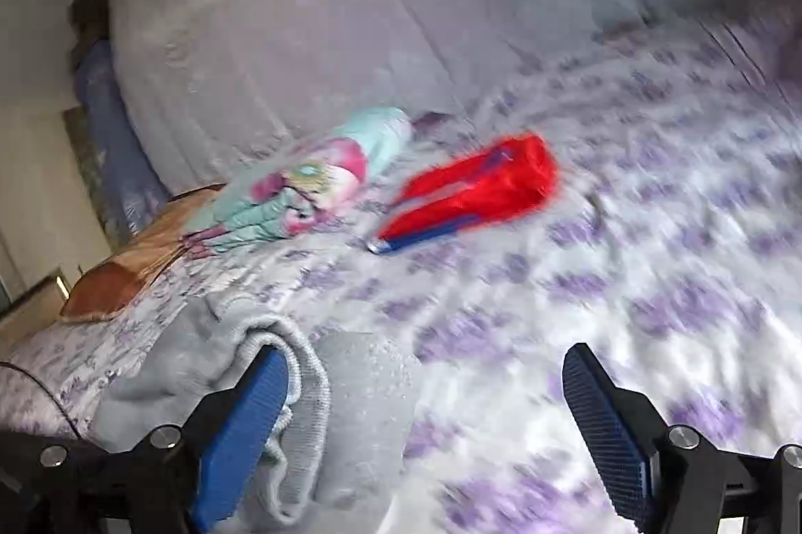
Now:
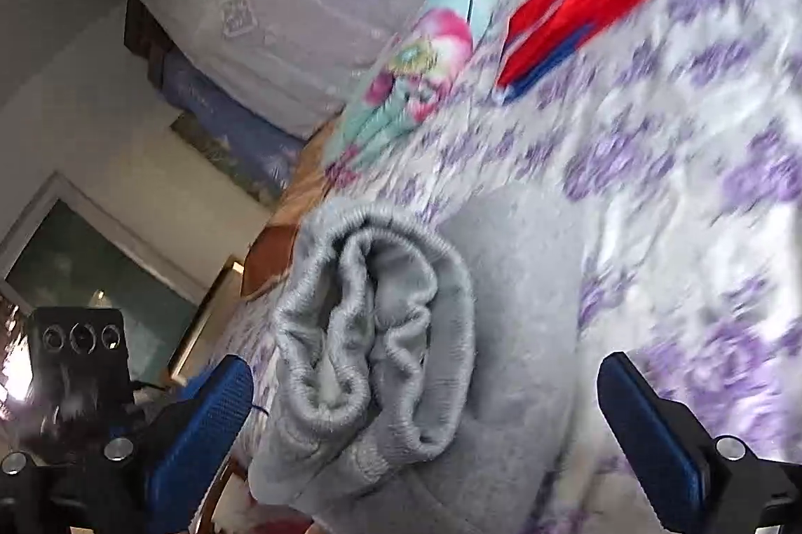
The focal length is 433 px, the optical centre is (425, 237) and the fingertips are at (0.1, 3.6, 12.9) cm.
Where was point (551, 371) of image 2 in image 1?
[378, 480]
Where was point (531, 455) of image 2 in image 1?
out of view
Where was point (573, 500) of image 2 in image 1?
out of view
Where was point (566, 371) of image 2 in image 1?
[391, 484]
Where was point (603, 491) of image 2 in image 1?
out of view
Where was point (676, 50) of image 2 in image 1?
[542, 267]
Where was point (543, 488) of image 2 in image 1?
out of view
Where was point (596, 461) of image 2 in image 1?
out of view
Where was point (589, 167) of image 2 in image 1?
[440, 338]
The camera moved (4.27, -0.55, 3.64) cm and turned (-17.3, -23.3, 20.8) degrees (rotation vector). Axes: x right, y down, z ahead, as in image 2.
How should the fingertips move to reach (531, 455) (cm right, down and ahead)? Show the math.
Match in image 1: out of view, so can't triangulate
Depth ~ 13.6 cm
Right of the camera ~ 3.8 cm
Down from the camera ~ 7.7 cm
Offset = (right, down, depth) - fingertips = (3.8, 7.7, 13.6) - (0.1, 3.6, 12.9) = (3.7, 4.1, 0.7) cm
Between the fingers? no
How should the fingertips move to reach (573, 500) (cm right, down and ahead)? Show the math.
Match in image 1: out of view, so can't triangulate
Depth ~ 11.7 cm
Right of the camera ~ 4.9 cm
Down from the camera ~ 8.7 cm
Offset = (right, down, depth) - fingertips = (4.9, 8.7, 11.7) - (0.1, 3.6, 12.9) = (4.8, 5.1, -1.2) cm
Between the fingers? no
